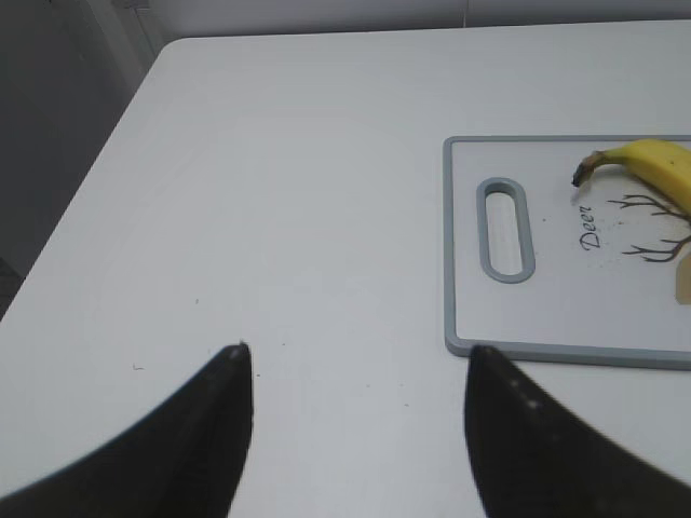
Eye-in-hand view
how far is the banana off the gripper centerline, left or right? 24.3 cm right
